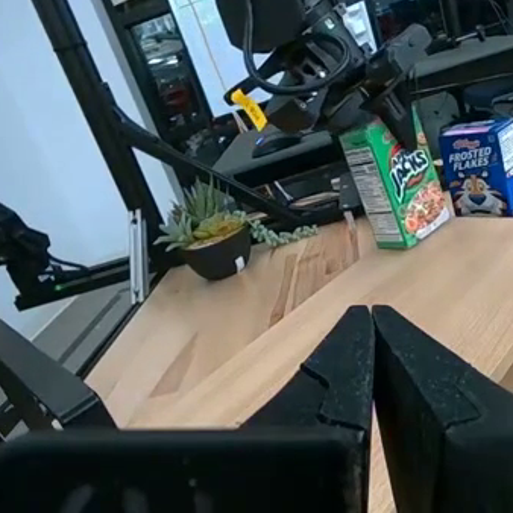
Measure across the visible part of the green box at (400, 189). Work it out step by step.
Physical size: about 12.4 cm
Edges: (375, 121), (419, 241)
Size in the image = sqrt((419 - 375)^2 + (241 - 121)^2) = 128 px
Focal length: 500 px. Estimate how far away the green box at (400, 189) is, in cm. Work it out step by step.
Distance = focal length * physical size / size in the image = 500 * 12.4 / 128 = 48.4 cm
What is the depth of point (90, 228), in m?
2.16
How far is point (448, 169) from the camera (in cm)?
55.9
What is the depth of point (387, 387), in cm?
8.6
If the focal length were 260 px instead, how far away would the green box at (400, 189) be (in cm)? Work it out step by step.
Distance = focal length * physical size / size in the image = 260 * 12.4 / 128 = 25.2 cm
